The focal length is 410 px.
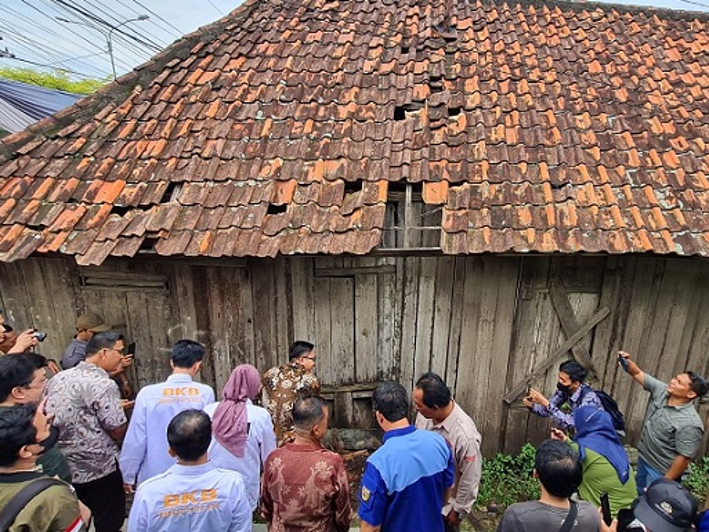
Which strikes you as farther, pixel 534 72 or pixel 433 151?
pixel 534 72

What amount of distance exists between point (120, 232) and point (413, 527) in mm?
3701

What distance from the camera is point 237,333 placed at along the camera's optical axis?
16.7ft

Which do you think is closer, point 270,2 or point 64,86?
point 270,2

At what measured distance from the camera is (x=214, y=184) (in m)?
4.65

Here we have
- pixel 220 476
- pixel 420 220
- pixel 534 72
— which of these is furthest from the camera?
pixel 534 72

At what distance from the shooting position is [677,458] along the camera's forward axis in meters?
3.50

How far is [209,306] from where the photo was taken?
500 cm

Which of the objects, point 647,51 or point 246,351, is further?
point 647,51

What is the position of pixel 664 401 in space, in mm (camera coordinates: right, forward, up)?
(3051, 3800, -1335)

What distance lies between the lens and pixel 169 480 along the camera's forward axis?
2650 millimetres

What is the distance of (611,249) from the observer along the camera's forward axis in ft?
12.6

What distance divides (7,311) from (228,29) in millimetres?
4779

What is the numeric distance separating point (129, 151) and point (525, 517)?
5236 mm

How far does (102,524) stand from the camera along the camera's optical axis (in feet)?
13.2

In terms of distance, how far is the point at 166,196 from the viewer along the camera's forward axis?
183 inches

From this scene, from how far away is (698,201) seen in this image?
4163 mm

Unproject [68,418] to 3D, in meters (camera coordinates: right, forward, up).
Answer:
(-2.24, 3.52, -1.20)

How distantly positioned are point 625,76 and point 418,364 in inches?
199

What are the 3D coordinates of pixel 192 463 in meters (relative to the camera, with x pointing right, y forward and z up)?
(-0.99, 2.68, -1.23)

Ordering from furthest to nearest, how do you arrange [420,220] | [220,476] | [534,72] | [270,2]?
1. [270,2]
2. [534,72]
3. [420,220]
4. [220,476]

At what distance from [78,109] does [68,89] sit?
31.5 m

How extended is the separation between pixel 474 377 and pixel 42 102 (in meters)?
10.3
